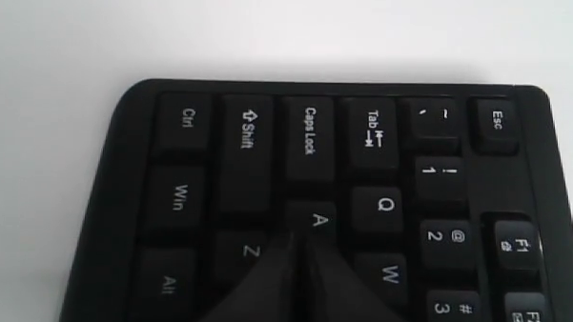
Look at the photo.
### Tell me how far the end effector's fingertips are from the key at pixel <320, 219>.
20 mm

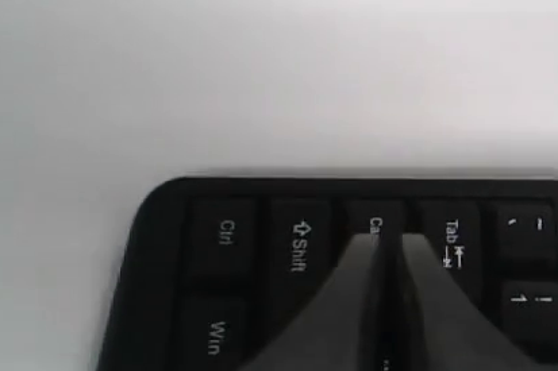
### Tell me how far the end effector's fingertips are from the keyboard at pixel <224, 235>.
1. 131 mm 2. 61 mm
2

